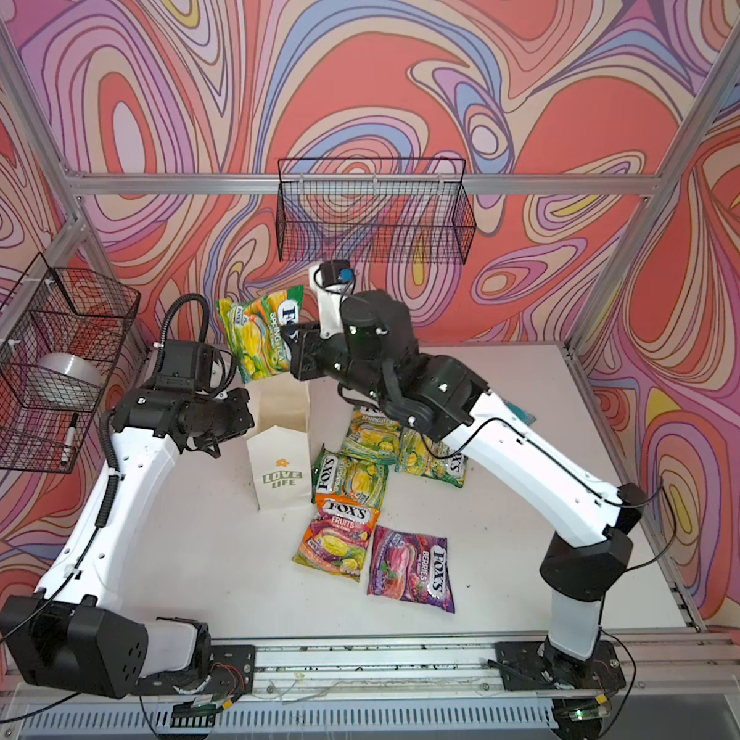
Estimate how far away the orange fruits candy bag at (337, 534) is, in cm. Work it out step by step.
True size ≈ 13.4 cm
Endpoints: (326, 569), (348, 500)
Apparent size = √((348 - 326)² + (569 - 500)²) = 72 px
Focal length ≈ 450 px
Distance = focal length · true size / apparent size = 450 · 13.4 / 72 = 83.8 cm
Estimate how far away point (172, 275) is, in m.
1.10
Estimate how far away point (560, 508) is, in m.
0.46
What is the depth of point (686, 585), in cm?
88.1
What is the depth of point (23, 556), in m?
0.80
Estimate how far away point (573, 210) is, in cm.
99.4
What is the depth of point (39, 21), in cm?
72.9
